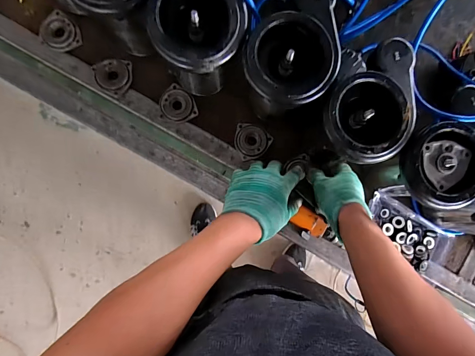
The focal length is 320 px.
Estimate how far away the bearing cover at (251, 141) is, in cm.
57.5
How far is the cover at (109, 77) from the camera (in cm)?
55.4
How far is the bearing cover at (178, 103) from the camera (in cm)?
56.5
